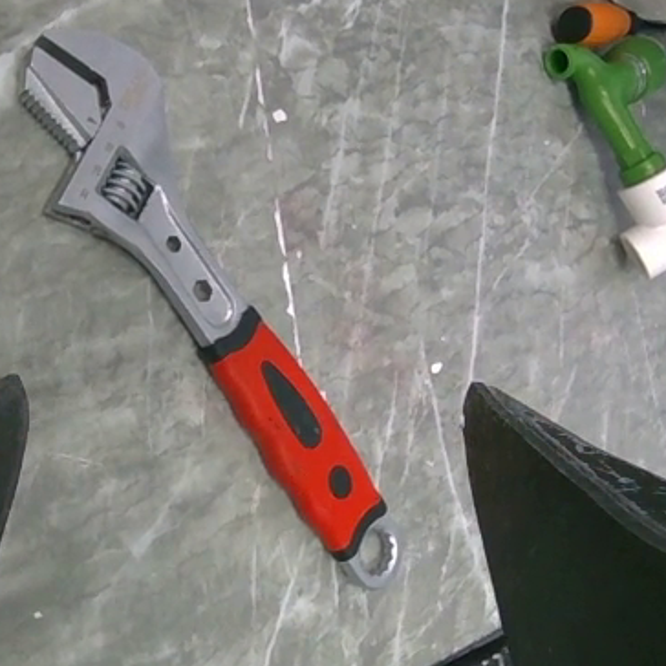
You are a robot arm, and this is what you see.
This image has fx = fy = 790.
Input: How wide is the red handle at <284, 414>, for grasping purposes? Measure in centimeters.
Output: 3.4 cm
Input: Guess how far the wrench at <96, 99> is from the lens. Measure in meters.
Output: 0.275 m
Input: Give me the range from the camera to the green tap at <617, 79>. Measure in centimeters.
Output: 47.4 cm
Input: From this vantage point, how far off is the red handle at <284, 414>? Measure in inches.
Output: 12.1 in
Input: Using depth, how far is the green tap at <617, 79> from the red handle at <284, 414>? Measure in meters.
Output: 0.317 m
